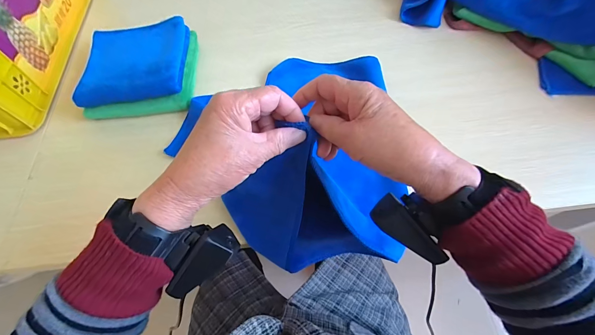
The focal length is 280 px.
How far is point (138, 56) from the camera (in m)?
0.457
